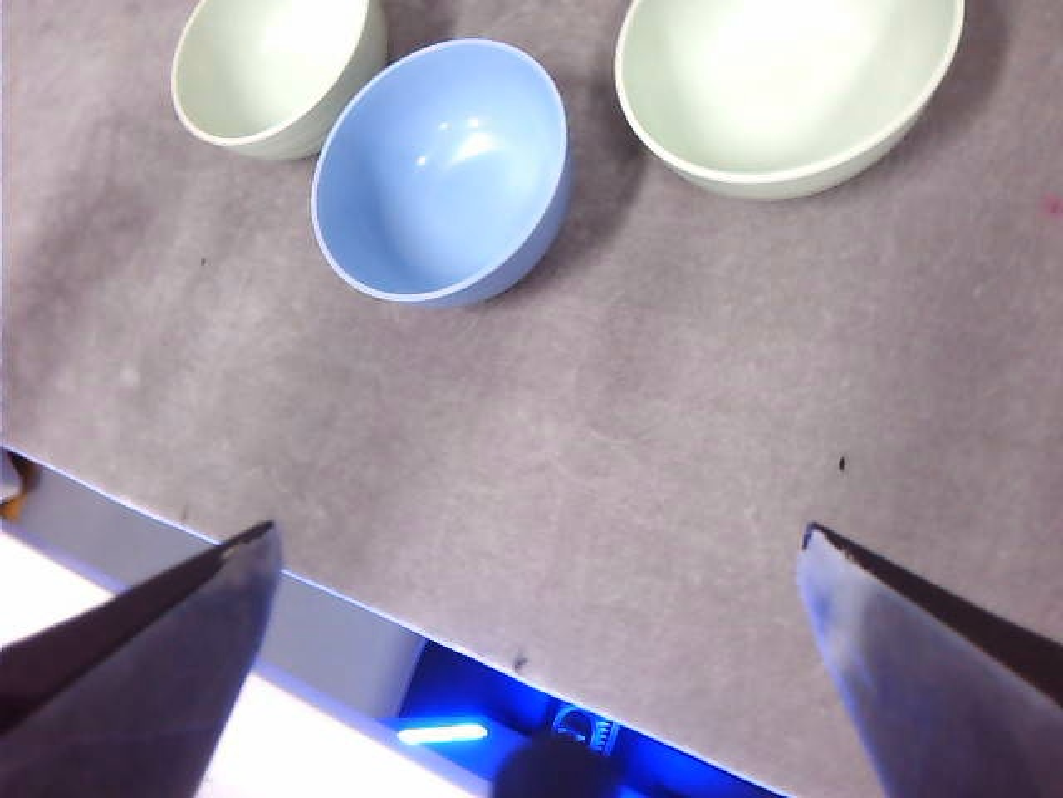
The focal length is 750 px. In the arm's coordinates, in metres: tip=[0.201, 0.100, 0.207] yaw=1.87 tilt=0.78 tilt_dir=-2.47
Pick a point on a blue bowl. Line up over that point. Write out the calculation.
Blue bowl: pixel (444, 172)
Spot straight below the gripper: (703, 615)
Offset right in the image ≈ -0.124 m
Offset up in the image ≈ 0.236 m
Image right, in the arm's axes = (cos(yaw), sin(yaw)) = (cos(1.87), sin(1.87)) = (-0.295, 0.956)
Image up, in the arm's axes = (-sin(yaw), cos(yaw)) = (-0.956, -0.295)
Move = offset right · image right + offset up · image up = -0.124 · (-0.295, 0.956) + 0.236 · (-0.956, -0.295) = (-0.189, -0.188) m
Goal = tip + move = (0.201, 0.100) + (-0.189, -0.188) = (0.012, -0.088) m
Distance to move = √((-0.189)² + (-0.188)²) = 0.267 m
Lined up already (within 0.02 m)? 0.267 ≥ 0.02, so no
